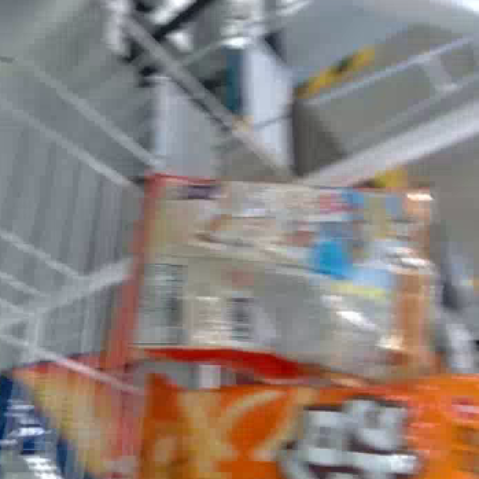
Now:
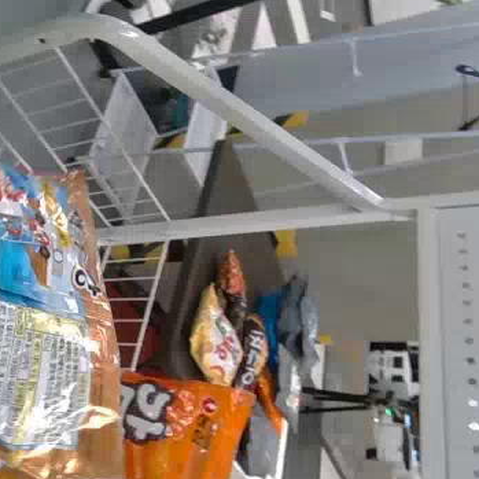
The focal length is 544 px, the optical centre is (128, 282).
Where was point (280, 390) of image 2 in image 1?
[443, 352]
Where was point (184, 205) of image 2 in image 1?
hidden
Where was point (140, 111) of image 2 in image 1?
[192, 110]
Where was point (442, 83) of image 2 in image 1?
out of view
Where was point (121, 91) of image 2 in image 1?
[167, 94]
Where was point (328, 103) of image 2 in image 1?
[393, 27]
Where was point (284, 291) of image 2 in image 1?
hidden
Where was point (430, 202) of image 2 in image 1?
out of view
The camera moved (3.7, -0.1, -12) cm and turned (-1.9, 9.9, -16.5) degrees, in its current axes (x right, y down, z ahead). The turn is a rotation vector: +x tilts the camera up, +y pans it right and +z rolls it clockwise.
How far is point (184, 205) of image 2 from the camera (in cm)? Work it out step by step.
In image 1: hidden, so can't triangulate
Estimated depth ~ 237.1 cm
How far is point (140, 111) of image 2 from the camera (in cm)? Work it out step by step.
In image 1: (192, 110)
Lens distortion: small
With the camera's turn undone = (192, 110) rotated by (1.9, -9.9, 16.5) degrees = (148, 104)
Parallax in x = 148 - 140 = 8 px, too small to triangulate
Estimated depth ~ 253.5 cm
